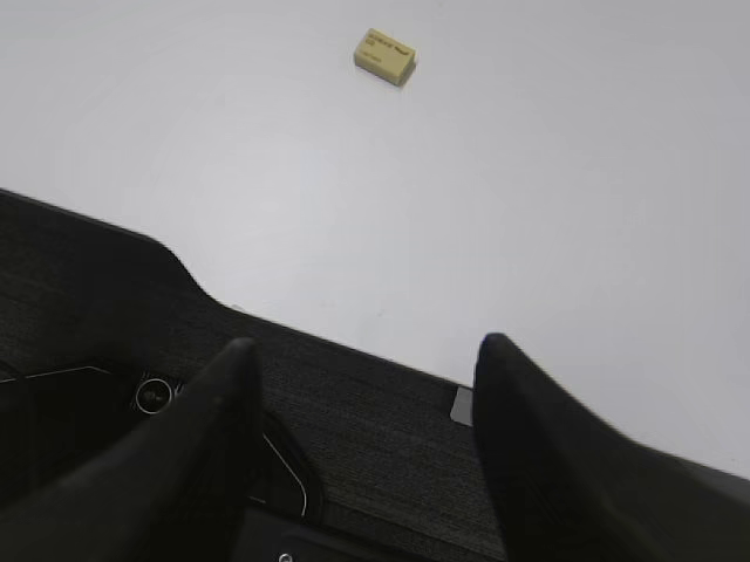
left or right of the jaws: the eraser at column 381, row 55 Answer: right
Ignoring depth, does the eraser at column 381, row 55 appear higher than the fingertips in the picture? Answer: Yep.
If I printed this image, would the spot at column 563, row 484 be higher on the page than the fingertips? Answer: Nope.
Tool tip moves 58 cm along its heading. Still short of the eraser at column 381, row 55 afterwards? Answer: Nope.
